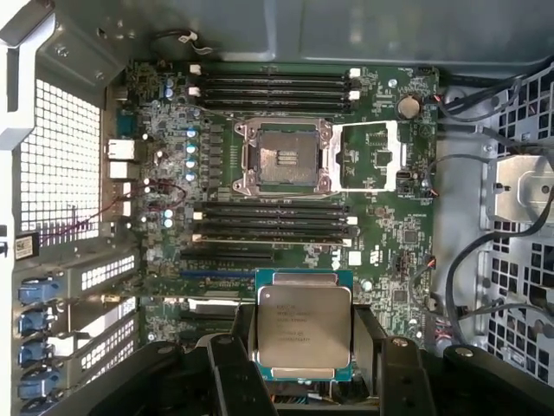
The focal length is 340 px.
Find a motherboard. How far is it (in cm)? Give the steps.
Pixel: (275, 165)
Edge pixels: (132, 200), (431, 203)
Apparent size = √((431 − 132)² + (203 − 200)²) = 299 px
True size ≈ 28.9 cm
Depth = focal length × true size / apparent size = 340 × 28.9 / 299 = 32.9 cm
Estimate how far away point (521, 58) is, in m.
0.310
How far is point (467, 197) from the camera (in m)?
0.346
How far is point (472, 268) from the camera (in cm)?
35.0
